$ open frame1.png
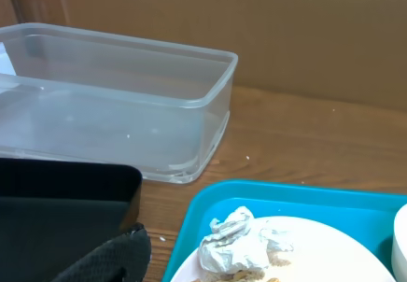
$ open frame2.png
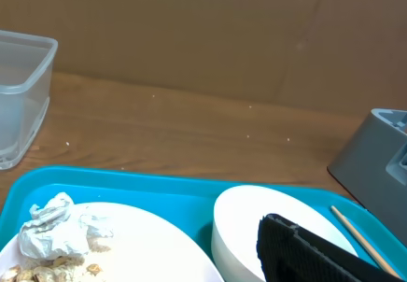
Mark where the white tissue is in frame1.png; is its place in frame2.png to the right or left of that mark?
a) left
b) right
a) left
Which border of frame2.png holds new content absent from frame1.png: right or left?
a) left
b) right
b) right
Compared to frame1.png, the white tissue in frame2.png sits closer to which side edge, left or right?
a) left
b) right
a) left
